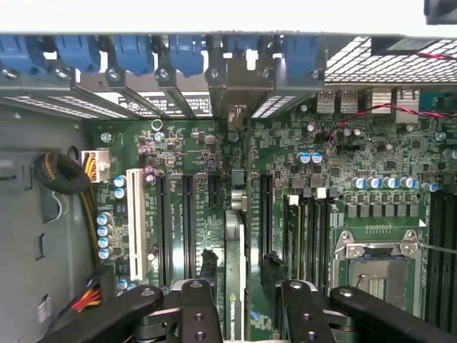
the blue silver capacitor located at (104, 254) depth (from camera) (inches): 8.6
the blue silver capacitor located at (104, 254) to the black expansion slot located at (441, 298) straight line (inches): 11.1
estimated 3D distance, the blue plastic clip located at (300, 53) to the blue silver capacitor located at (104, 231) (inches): 7.5
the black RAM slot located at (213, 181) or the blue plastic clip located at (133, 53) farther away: black RAM slot
